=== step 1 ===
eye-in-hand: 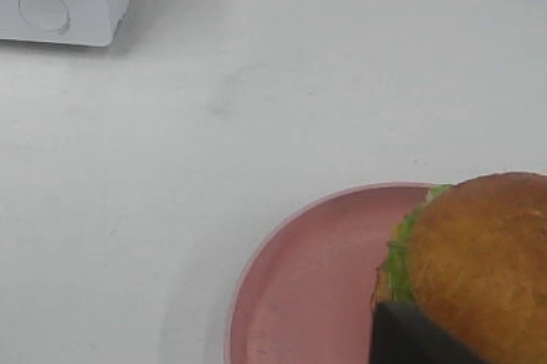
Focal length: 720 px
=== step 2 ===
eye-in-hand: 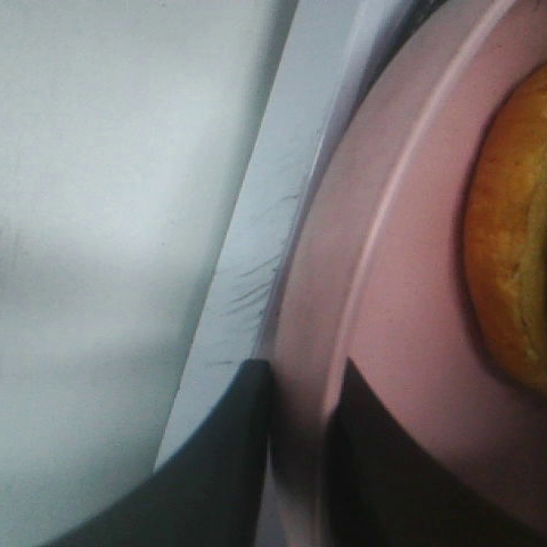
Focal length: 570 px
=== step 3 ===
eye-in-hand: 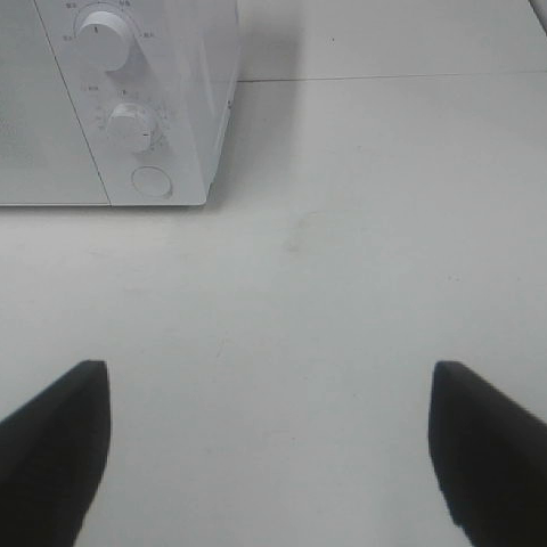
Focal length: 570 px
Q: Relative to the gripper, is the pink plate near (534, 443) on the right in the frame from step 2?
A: yes
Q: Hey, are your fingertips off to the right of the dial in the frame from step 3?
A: yes
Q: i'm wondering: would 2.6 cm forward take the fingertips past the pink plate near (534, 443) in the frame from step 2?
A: no
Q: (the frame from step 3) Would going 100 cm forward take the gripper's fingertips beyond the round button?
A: yes
